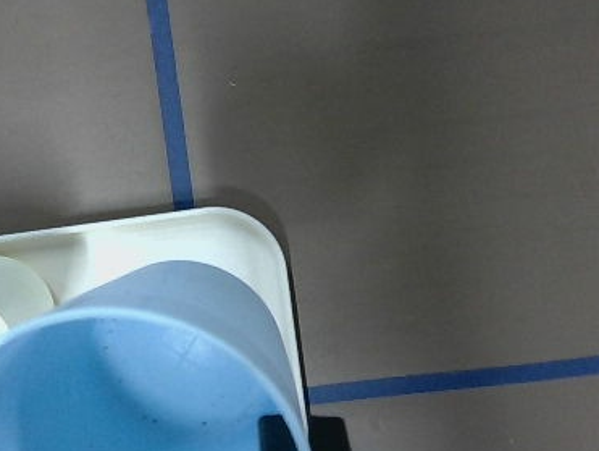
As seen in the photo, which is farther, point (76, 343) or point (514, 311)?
point (514, 311)

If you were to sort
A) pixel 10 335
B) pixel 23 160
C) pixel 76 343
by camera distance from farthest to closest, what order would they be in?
pixel 23 160 → pixel 76 343 → pixel 10 335

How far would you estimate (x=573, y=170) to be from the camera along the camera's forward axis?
0.37m

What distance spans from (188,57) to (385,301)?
0.15 metres

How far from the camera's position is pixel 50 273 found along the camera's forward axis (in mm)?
364

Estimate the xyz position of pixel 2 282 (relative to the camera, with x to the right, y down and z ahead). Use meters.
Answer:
(-0.128, 0.024, 0.316)

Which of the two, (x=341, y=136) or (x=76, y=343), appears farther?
(x=341, y=136)

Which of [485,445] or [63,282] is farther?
[485,445]

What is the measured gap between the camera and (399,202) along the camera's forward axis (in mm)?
369

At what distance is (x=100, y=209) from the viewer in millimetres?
363

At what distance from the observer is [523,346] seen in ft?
1.27

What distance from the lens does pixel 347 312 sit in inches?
14.93

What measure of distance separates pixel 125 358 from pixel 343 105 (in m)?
0.18

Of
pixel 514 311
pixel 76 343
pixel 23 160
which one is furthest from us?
pixel 514 311

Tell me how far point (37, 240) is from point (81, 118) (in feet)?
0.20

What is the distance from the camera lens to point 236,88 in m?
0.35

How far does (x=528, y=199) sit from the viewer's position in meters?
0.37

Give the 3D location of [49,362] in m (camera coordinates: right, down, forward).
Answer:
(-0.066, 0.036, 0.196)

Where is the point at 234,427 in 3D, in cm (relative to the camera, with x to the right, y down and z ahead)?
(-1.9, 5.8, 21.8)

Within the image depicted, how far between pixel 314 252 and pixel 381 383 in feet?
0.25

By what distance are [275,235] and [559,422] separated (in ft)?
0.57

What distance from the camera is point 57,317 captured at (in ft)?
0.48

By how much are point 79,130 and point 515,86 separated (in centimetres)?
21.0
